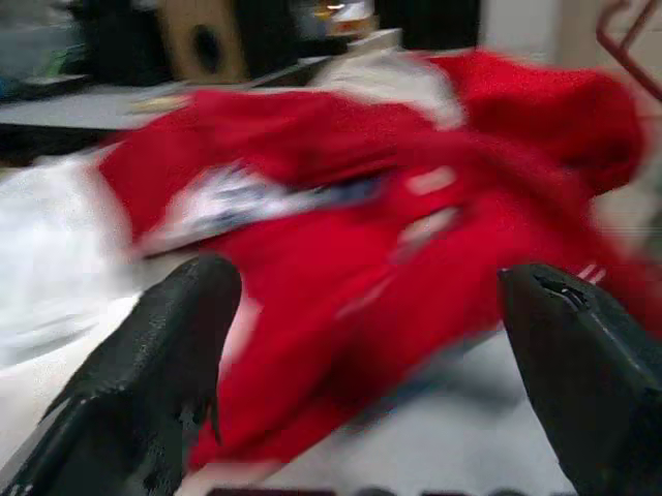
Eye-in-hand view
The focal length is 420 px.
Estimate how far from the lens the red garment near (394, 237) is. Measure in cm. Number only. 20.3
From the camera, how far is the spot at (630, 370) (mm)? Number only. 60
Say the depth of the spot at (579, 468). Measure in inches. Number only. 2.8
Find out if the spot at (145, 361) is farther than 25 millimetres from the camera yes
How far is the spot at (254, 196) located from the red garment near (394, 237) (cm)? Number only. 11.3
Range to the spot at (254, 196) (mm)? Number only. 276
